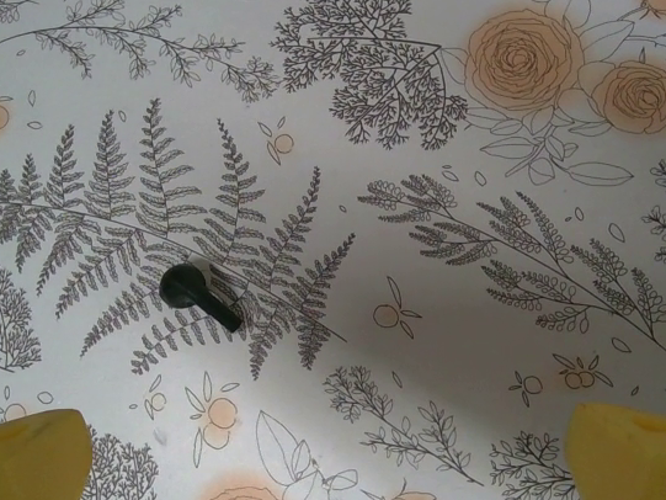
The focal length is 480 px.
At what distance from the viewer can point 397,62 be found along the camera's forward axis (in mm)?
179

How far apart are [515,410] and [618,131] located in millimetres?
101

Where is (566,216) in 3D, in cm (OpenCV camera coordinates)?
(7.9, -1.1, 16.4)

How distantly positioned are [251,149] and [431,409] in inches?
4.44

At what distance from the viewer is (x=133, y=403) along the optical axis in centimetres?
17.3

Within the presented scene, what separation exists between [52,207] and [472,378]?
0.562ft

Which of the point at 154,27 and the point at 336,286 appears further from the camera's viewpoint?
the point at 154,27

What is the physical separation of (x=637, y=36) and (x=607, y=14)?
1.3 centimetres

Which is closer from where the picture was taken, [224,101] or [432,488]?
[432,488]

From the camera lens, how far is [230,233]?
177mm

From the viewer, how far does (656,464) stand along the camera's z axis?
0.072 meters

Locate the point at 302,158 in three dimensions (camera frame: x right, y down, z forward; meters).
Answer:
(-0.011, -0.034, 0.178)

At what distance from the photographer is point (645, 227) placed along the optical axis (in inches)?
6.32

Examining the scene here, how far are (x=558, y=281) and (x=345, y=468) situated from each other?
0.311 ft

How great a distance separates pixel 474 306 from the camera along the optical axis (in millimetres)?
164

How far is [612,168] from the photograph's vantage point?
16.4 cm

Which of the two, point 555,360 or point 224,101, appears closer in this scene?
point 555,360

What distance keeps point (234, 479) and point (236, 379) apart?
0.111 ft

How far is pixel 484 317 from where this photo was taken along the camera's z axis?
16.3cm

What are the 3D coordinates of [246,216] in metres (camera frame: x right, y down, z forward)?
(-0.032, -0.013, 0.178)

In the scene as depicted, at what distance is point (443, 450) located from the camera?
159mm
